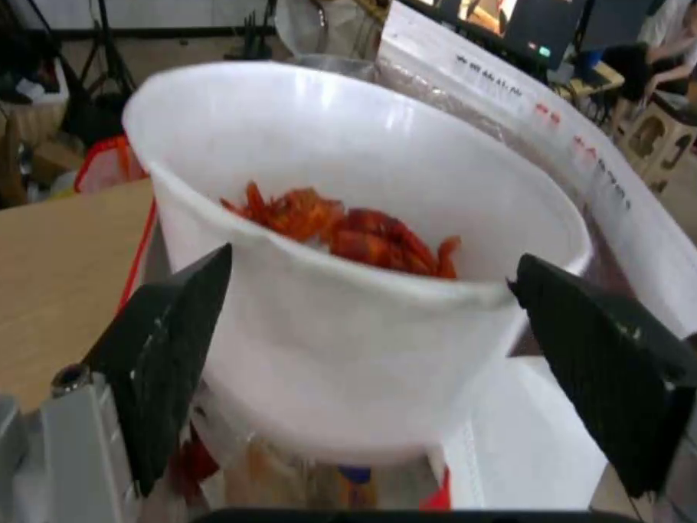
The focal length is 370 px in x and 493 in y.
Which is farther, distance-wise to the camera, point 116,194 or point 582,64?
point 582,64

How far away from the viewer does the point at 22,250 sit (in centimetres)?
47.9

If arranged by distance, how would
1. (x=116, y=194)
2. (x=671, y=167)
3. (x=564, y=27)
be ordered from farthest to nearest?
(x=671, y=167) → (x=564, y=27) → (x=116, y=194)

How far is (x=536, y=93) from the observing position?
0.28 m

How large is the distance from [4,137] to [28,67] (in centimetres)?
53.3

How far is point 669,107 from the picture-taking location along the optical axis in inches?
113.60

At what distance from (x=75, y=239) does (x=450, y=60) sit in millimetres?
518

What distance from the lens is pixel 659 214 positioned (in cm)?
23.0

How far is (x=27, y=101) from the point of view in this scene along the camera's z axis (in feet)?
4.96

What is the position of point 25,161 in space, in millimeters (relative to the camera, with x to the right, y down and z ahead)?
(-1208, -279, 1375)

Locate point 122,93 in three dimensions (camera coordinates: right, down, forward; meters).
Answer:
(-1.166, -0.655, 1.914)

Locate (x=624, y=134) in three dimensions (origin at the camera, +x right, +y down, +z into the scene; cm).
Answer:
(227.0, -78.3, 306.2)

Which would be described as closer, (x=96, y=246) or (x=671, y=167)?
(x=96, y=246)

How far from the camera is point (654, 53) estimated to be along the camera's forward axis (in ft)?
9.67

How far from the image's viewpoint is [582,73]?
5.218 ft

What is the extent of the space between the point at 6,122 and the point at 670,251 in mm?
1759

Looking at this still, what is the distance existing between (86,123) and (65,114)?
0.09 metres

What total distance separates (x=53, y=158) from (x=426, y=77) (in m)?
1.62

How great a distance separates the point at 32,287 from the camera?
1.494 feet

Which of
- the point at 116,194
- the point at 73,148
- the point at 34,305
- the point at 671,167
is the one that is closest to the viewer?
the point at 34,305

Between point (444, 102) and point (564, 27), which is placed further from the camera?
point (564, 27)

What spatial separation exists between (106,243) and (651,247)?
607mm

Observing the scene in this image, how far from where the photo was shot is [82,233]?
20.47 inches
